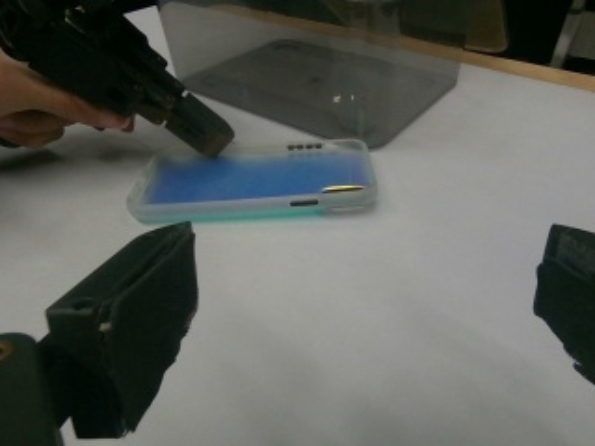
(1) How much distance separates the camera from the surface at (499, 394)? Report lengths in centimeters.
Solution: ~15.4 cm
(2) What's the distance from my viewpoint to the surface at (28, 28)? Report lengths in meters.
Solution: ~0.210 m
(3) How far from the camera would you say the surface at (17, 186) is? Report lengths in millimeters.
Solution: ~284 mm
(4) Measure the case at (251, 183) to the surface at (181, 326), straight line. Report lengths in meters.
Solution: ~0.189 m
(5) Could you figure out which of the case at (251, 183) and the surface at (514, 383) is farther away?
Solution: the case at (251, 183)
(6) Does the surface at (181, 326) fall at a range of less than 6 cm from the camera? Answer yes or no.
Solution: no
